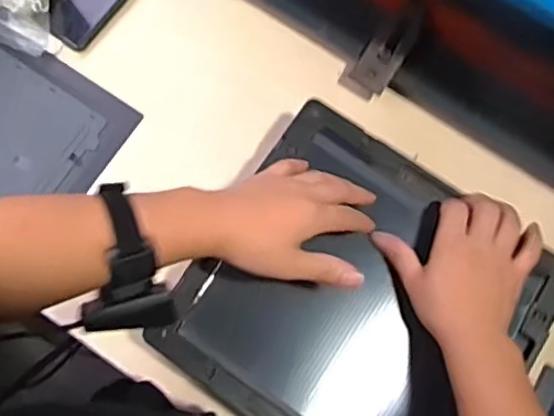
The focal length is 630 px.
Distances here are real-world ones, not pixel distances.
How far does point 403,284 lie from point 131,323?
0.767 ft

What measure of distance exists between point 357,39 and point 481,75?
0.13m

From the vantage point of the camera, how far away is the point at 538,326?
577mm

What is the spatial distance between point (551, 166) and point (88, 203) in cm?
47.3

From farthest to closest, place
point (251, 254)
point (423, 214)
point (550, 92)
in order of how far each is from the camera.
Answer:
point (550, 92) > point (423, 214) > point (251, 254)

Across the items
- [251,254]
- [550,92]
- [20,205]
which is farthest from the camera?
[550,92]

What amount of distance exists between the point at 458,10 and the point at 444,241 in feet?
0.81

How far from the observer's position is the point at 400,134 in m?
0.68

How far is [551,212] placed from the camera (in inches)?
25.88

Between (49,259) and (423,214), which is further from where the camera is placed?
(423,214)

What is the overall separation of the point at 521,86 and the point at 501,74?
2.3cm

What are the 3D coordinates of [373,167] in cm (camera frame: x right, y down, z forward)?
(8.8, -3.8, 58.6)

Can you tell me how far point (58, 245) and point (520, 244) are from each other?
1.227 ft

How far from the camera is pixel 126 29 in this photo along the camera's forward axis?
66.2cm

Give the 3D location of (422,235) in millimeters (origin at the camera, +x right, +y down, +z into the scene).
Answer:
(126, 23, 562)

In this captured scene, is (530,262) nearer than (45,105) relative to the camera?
Yes

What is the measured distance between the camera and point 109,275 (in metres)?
0.42

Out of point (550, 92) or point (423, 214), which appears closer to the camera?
point (423, 214)

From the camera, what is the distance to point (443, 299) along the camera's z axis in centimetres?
52.0

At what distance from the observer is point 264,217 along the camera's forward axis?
468mm

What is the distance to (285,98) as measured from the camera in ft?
2.19

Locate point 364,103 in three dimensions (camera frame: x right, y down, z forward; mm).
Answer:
(92, -112, 677)

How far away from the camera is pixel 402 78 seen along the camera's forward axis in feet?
2.22
